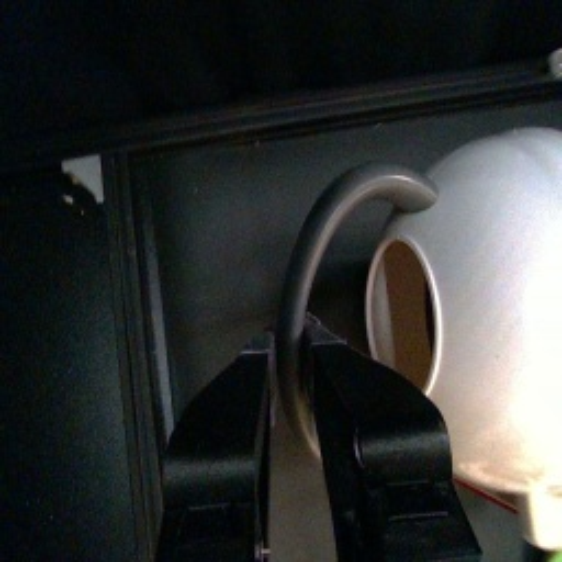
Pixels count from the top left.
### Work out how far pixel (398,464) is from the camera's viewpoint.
2.8 in

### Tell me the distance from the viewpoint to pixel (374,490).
2.8 in

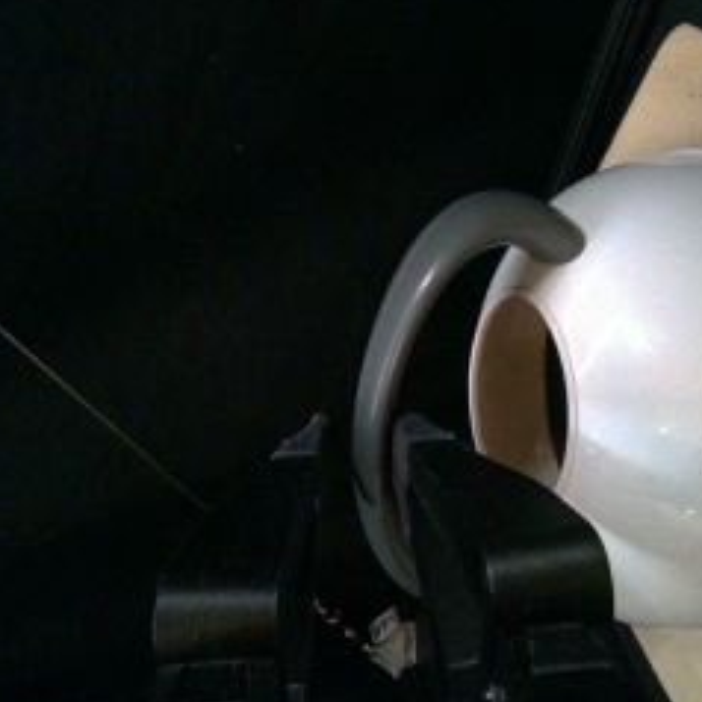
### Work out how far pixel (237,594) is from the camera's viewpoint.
2.7 in

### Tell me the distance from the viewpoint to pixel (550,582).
2.8 in

